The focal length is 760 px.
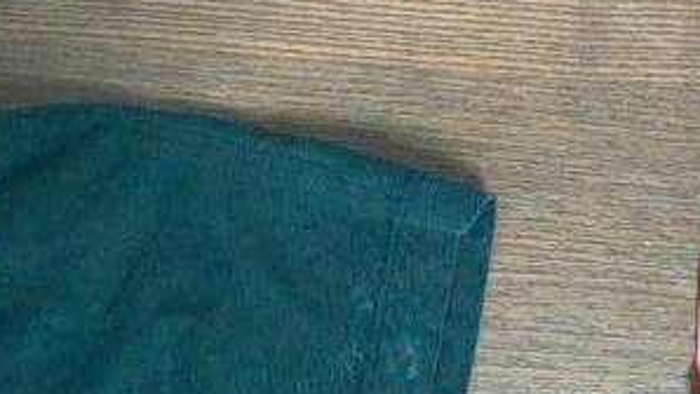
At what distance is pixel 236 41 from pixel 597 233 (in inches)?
5.58

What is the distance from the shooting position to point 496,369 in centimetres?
25.1

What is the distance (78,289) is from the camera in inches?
10.02

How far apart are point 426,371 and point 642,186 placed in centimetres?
9.9

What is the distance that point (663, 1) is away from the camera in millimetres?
271

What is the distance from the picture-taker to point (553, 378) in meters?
0.250

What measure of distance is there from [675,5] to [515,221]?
9.9cm

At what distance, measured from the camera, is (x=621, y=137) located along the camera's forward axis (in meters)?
0.263

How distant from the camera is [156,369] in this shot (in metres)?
0.251

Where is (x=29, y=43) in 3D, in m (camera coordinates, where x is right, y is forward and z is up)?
(-0.108, 0.272, 0.052)

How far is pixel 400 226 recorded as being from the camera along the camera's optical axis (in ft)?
0.836

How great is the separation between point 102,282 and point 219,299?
0.126 ft

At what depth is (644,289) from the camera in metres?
0.254

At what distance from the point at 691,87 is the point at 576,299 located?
0.287 ft

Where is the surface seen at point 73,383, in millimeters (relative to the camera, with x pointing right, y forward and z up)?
(-88, 251, -60)

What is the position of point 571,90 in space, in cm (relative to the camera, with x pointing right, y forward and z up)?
(7.9, 26.6, 3.8)

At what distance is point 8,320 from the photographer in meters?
0.254

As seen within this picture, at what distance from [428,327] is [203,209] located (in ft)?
0.276
